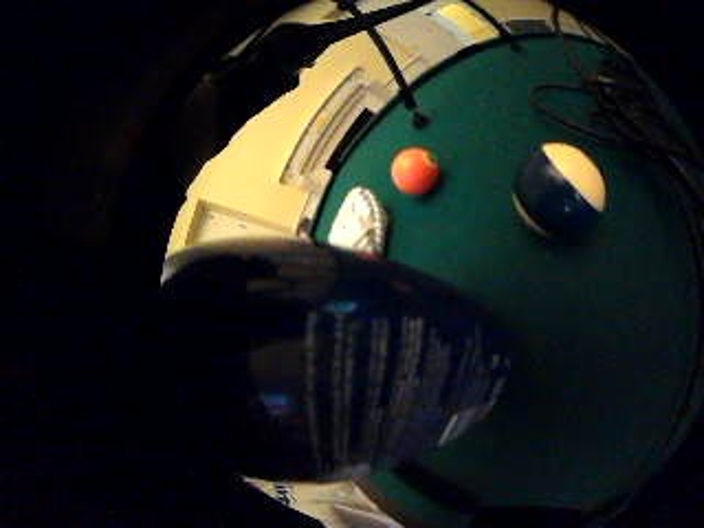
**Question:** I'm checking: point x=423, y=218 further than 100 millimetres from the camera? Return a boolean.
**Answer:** true

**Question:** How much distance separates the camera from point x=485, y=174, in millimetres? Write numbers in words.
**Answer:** one hundred forty-two millimetres

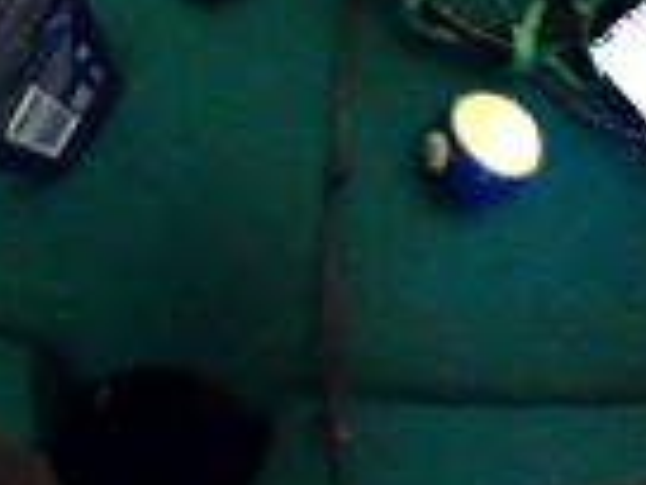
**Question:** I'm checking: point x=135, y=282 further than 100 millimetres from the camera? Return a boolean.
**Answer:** true

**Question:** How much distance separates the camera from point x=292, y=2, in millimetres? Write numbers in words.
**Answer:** two hundred sixteen millimetres

